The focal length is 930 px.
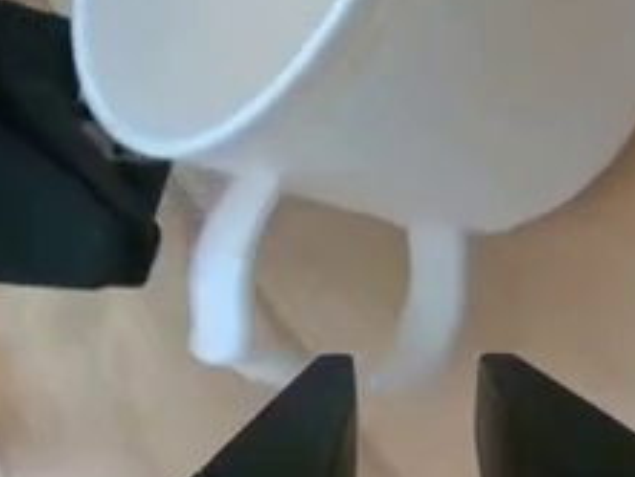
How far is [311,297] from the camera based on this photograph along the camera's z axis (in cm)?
25.0

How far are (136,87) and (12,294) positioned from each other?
0.24 m

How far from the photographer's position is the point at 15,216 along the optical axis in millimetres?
167

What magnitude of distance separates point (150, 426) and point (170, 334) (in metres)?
0.03

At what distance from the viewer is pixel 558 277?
19.7cm

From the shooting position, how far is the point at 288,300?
0.842 ft

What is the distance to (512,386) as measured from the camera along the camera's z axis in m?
0.10

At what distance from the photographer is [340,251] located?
0.808 ft

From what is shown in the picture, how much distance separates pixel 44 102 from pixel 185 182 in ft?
0.36

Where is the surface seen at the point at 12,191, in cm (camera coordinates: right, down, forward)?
(-5.4, -0.8, 16.6)

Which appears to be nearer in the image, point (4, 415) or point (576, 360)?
point (576, 360)

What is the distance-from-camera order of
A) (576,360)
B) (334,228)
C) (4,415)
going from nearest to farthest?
(576,360)
(334,228)
(4,415)

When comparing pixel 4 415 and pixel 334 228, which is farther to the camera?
pixel 4 415

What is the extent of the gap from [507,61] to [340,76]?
3.5 centimetres

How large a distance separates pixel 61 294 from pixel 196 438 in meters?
0.10

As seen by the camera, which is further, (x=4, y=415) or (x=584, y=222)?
(x=4, y=415)

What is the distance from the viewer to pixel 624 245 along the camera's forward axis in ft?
0.62

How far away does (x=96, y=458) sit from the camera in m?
0.31

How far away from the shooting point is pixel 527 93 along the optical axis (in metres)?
0.16

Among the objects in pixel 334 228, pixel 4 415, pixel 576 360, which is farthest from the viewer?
pixel 4 415

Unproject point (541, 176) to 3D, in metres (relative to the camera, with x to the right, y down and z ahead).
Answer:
(0.044, -0.012, 0.181)

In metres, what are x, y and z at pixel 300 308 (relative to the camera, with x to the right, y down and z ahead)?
(-0.005, 0.019, 0.253)
